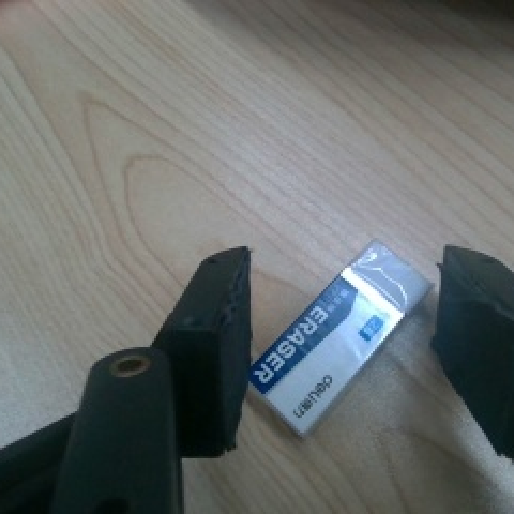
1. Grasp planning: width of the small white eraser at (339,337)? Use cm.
Probably around 1.7cm.
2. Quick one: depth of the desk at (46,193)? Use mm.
Depth: 129mm.
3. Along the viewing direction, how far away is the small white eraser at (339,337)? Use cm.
9.7cm or so.
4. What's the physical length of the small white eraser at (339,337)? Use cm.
I'd say 4.3cm.
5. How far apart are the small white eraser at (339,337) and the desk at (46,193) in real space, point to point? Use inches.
Around 3.6in, point to point.
